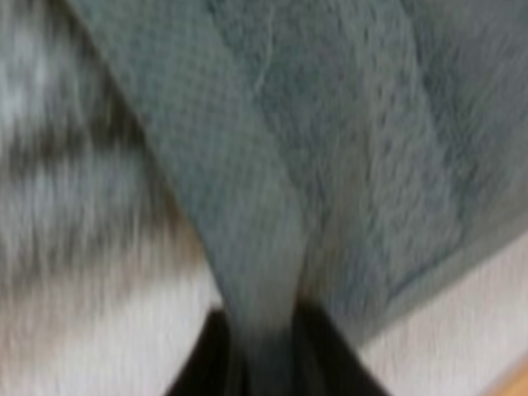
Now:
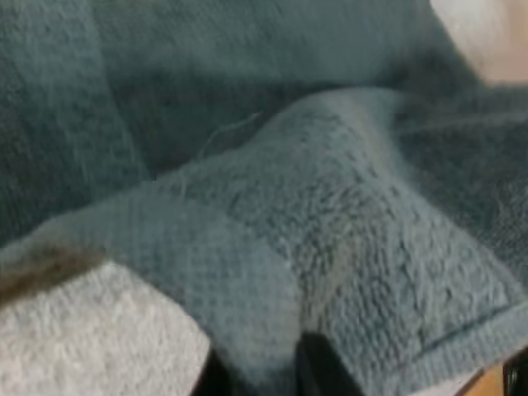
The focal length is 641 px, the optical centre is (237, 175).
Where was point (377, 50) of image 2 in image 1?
out of view
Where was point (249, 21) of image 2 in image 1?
out of view
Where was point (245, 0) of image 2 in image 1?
out of view
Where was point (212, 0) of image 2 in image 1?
out of view
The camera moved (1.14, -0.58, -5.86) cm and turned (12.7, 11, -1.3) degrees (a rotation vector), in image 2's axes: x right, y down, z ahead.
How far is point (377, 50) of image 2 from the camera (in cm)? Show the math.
Match in image 1: out of view, so can't triangulate
Estimated depth ≈ 27.3 cm
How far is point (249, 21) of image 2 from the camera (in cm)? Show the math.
Match in image 1: out of view, so can't triangulate
Estimated depth ≈ 21.5 cm
